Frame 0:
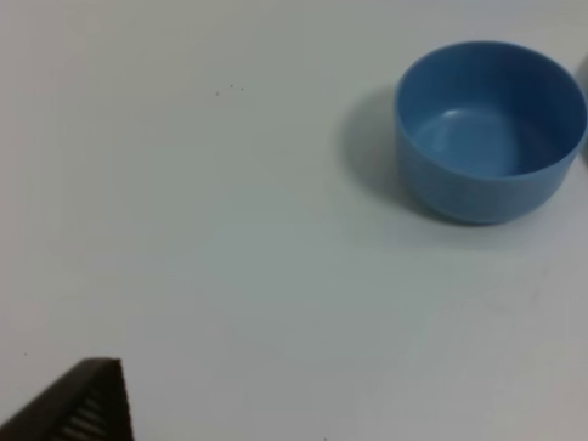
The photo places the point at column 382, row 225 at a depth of 43.6 cm.
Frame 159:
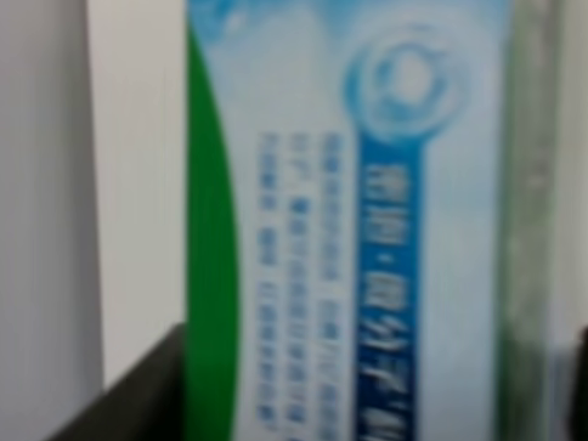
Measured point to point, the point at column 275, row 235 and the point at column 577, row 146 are 6.1 cm apart.
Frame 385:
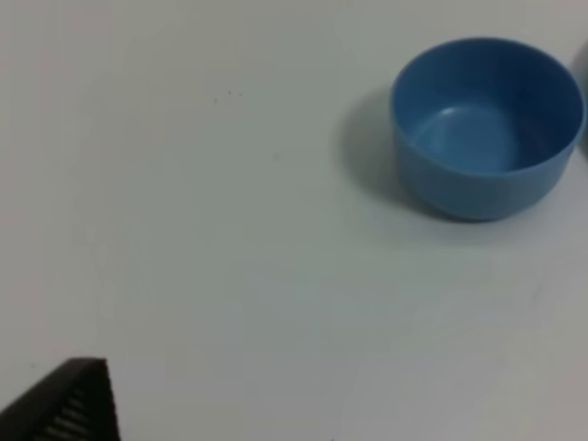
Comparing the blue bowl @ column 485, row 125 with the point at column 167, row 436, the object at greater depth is the blue bowl @ column 485, row 125.
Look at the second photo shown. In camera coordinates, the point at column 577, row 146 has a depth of 11.8 cm.
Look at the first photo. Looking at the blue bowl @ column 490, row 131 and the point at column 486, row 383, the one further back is the blue bowl @ column 490, row 131.
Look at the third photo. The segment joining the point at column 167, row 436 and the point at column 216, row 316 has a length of 6.8 cm.
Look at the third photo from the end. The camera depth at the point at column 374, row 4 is 57.0 cm.
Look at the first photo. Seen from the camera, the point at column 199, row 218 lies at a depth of 44.3 cm.
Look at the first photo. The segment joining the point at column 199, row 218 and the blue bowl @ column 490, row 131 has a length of 19.3 cm.
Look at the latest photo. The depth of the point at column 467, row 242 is 42.5 cm.
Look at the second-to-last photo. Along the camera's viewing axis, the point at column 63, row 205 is 17.5 cm out.
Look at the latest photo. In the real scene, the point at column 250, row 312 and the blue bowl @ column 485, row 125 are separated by 19.7 cm, point to point.
